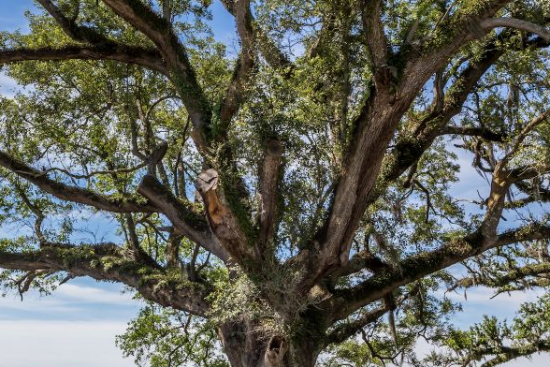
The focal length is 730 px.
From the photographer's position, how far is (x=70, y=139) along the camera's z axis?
2191 centimetres

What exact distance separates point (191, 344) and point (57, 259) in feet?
22.0

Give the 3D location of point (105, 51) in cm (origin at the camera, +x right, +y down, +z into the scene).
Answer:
(-441, -342, 1882)

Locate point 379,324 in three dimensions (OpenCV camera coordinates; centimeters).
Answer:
(342, 465, 2458)

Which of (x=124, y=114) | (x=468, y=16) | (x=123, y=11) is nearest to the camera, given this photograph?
(x=468, y=16)

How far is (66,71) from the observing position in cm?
2095

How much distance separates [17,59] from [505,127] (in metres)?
12.4

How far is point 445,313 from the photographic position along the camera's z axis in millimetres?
24099

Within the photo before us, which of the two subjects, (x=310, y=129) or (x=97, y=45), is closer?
(x=310, y=129)

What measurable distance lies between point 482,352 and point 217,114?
43.9 feet

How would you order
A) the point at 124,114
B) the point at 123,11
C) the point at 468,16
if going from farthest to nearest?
the point at 124,114 → the point at 123,11 → the point at 468,16

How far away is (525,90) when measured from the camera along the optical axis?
1810cm

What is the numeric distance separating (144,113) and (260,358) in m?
8.06

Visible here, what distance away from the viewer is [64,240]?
22.0m

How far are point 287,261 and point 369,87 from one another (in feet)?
13.9

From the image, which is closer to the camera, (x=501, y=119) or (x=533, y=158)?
(x=533, y=158)

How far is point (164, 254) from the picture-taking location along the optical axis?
2576 centimetres

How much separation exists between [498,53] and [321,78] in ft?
16.0

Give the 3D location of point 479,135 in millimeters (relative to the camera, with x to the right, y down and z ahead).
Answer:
(5206, -1231, 19403)

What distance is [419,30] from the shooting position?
1760 cm

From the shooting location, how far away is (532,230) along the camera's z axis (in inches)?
729

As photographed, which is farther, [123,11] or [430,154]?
[430,154]

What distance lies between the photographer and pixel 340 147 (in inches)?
609
